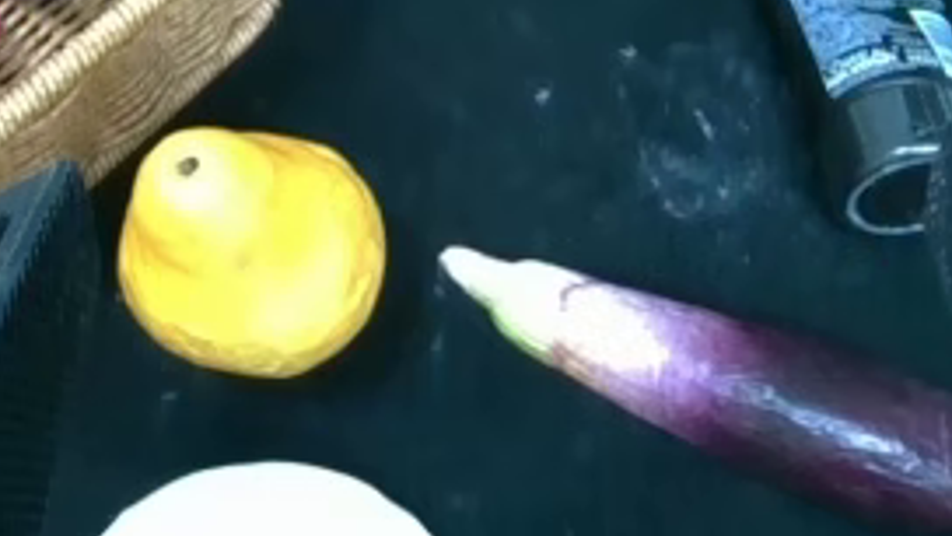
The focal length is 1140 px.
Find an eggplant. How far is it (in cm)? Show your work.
Location: (803, 411)
Endpoints: (696, 442), (750, 324)
Size in the image = sqrt((750 - 696)^2 + (442 - 324)^2) = 130 px
Actual size: about 3.7 cm
Distance = focal length * actual size / size in the image = 1140 * 3.7 / 130 = 32.4 cm
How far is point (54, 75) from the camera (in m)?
0.289
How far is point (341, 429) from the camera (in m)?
0.329
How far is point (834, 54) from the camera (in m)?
0.366
